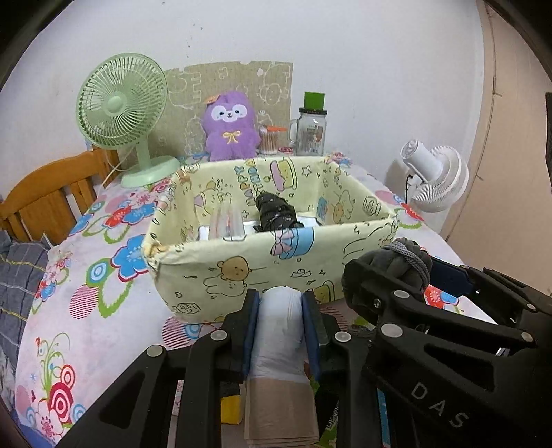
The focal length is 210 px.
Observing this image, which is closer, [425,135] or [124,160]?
[124,160]

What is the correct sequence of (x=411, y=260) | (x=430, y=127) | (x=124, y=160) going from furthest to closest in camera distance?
(x=430, y=127) > (x=124, y=160) > (x=411, y=260)

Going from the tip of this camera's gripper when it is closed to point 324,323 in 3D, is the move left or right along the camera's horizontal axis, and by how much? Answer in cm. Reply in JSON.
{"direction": "right", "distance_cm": 1.9}

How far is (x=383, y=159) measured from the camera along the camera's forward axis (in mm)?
731

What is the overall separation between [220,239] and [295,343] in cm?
7.2

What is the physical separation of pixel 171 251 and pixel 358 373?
0.370 ft

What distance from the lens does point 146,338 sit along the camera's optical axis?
6.37 inches

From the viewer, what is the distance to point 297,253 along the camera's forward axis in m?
0.140

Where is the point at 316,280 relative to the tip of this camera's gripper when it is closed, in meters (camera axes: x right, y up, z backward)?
(0.031, 0.003, -0.036)

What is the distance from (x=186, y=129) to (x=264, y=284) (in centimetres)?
57.7

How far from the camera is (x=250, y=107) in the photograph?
478 millimetres

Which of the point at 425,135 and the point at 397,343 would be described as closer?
the point at 397,343

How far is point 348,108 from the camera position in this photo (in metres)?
0.580

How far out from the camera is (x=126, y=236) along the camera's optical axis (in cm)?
27.7

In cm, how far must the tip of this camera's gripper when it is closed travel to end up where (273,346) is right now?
5.1

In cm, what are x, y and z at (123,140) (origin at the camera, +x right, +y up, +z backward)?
(-32.4, 21.1, -31.9)

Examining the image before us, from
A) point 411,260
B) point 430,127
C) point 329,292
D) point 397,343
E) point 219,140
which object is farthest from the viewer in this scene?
point 430,127

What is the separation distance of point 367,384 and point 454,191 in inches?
30.00

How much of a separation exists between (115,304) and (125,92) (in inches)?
14.70

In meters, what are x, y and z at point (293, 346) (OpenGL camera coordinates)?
(0.007, -0.046, -0.084)

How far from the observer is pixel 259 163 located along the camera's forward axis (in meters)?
0.244

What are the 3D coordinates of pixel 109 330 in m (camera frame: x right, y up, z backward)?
(-0.181, -0.096, -0.159)

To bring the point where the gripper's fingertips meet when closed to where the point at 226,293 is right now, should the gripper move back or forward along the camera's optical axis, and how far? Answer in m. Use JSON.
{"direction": "forward", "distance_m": 0.020}

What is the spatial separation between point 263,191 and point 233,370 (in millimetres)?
230

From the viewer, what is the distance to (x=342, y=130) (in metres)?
0.628

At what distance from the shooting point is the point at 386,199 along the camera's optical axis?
1.270 ft

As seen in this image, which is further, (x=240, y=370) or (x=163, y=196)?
(x=163, y=196)
